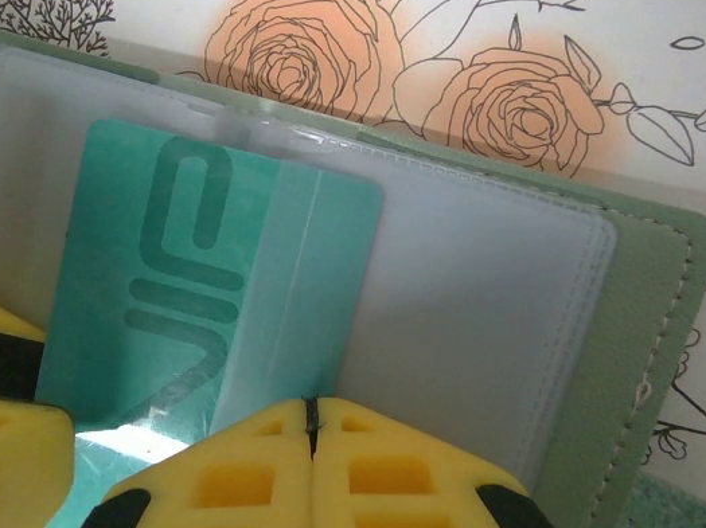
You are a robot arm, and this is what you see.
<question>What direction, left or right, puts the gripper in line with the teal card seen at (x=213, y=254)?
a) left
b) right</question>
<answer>a</answer>
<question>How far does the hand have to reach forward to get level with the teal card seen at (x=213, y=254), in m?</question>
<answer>0.012 m</answer>
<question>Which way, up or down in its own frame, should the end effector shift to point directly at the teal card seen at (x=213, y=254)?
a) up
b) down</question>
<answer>a</answer>
